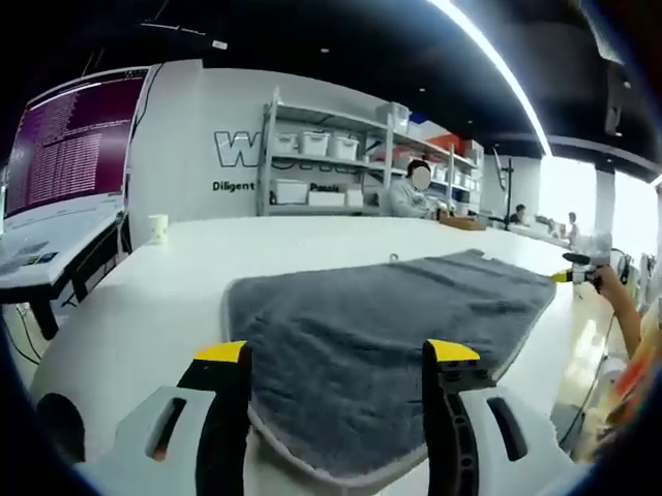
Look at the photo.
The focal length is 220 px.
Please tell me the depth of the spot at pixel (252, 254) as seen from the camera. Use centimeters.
47.7 cm
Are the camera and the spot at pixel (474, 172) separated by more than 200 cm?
yep
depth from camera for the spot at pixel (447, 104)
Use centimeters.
285.1 cm
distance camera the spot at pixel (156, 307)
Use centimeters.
21.7 cm
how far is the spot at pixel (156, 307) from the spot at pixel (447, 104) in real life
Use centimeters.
427.9 cm
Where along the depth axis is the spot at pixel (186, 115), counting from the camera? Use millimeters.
1804 mm
